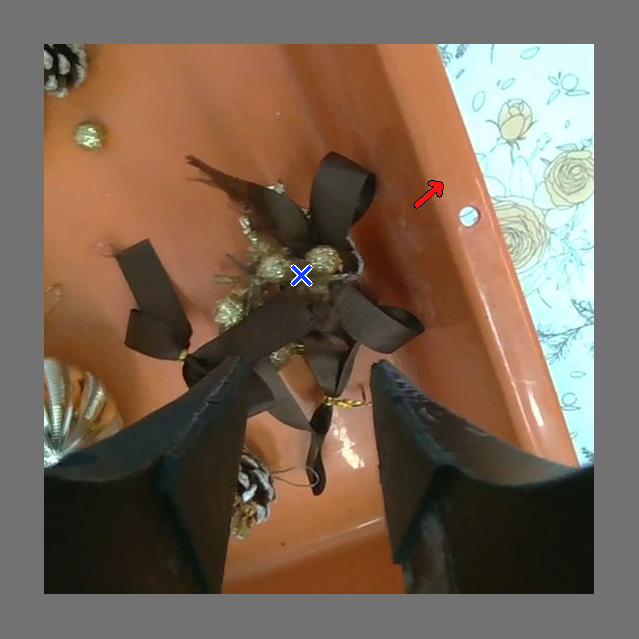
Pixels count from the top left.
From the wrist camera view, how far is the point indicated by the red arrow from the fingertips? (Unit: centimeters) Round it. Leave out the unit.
7
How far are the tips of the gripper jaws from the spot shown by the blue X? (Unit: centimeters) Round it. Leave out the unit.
5
